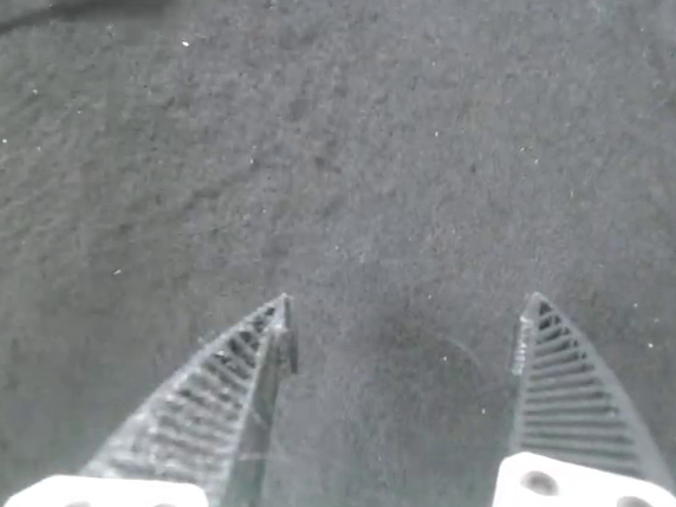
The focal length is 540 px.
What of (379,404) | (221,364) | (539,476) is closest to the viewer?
(539,476)

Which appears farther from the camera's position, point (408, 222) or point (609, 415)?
point (408, 222)

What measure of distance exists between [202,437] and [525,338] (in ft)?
0.22

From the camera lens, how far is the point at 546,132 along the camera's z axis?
0.552 feet

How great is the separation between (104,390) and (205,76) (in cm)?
10.2

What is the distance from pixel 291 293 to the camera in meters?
0.16

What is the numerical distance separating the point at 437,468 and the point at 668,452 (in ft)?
0.21

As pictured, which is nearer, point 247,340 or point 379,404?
point 247,340

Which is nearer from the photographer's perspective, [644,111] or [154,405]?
[154,405]

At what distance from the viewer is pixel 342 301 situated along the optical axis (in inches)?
6.31

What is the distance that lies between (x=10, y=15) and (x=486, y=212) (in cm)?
17.0

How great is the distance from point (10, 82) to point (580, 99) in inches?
7.24

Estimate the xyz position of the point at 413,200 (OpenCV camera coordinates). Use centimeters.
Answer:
(2.3, -1.6, 16.5)

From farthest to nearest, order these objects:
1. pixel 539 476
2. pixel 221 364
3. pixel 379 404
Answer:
pixel 379 404 → pixel 221 364 → pixel 539 476

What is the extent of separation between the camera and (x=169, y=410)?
0.303ft

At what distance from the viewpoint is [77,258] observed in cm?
16.5

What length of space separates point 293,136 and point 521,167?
0.07 metres

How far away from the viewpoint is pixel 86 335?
161 mm

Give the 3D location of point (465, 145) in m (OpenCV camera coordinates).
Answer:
(0.040, -0.034, 0.168)

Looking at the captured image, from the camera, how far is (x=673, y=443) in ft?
0.49

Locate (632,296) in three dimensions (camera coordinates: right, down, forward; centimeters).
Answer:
(8.7, 1.3, 15.8)

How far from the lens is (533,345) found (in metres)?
0.11

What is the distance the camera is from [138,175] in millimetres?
169
